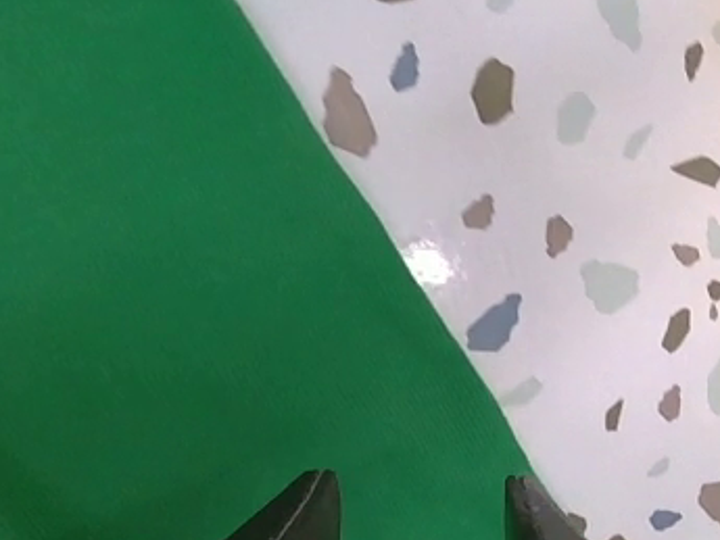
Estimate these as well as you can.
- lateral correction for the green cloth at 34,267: Left 83 mm
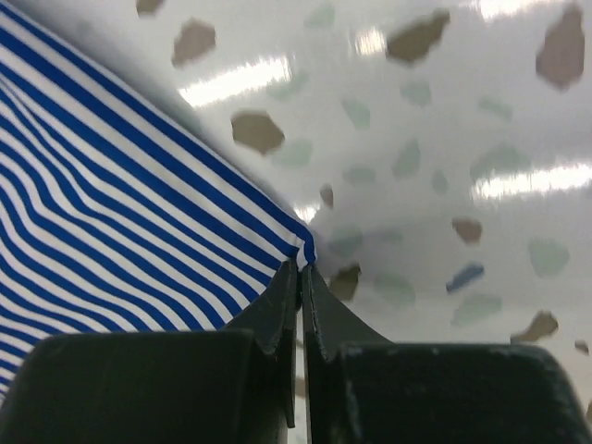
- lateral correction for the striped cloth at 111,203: Left 80 mm
